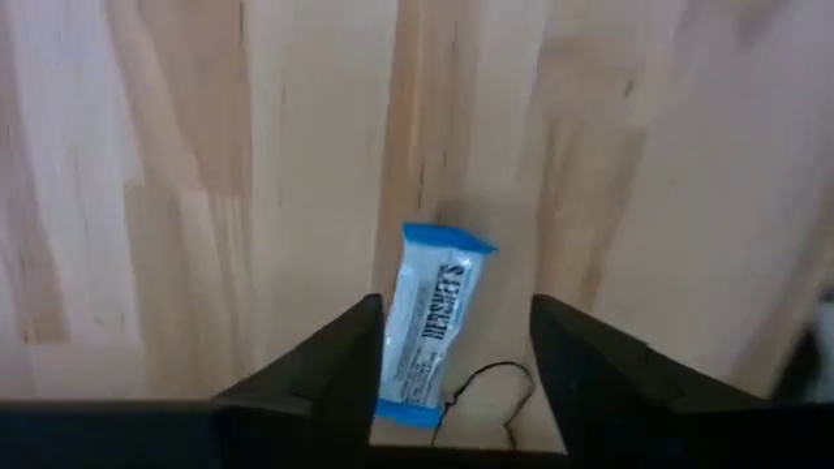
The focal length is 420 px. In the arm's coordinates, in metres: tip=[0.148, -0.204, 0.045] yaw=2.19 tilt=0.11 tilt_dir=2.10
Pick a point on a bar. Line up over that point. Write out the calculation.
Bar: pixel (433, 325)
Spot straight below the gripper: (437, 252)
Gap right in the picture: about -0.001 m
Gap up in the picture: about -0.030 m
Picture right, in the arm's axes = (cos(yaw), sin(yaw)) = (cos(2.19), sin(2.19)) = (-0.580, 0.814)
Picture up, in the arm's axes = (-sin(yaw), cos(yaw)) = (-0.814, -0.580)
Move = gap right * picture right + gap up * picture up = -0.001 * (-0.580, 0.814) + (-0.030) * (-0.814, -0.580) = (0.025, 0.017) m
Goal = tip + move = (0.148, -0.204) + (0.025, 0.017) = (0.173, -0.187) m
Distance to move = sqrt(0.025^2 + 0.017^2) = 0.030 m
Lined up before the move (within 0.02 m)? 0.030 >= 0.02, so no
